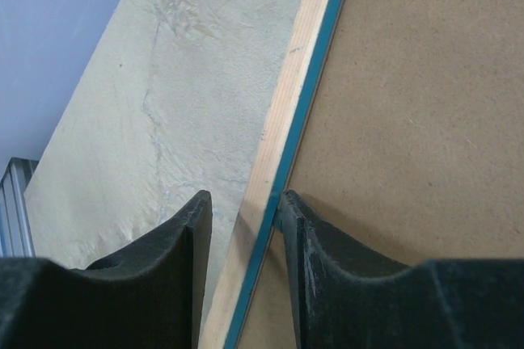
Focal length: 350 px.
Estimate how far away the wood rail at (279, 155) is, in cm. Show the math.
True size ≈ 1.7 cm
Endpoints: (257, 149), (294, 160)
Size in pixels = sqrt((294 - 257)^2 + (160 - 149)^2) = 39 px
Depth = focal length * true size / size in pixels = 350 * 1.7 / 39 = 15.3 cm
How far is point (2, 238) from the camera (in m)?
0.418
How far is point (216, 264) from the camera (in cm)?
19.2
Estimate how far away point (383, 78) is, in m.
0.134
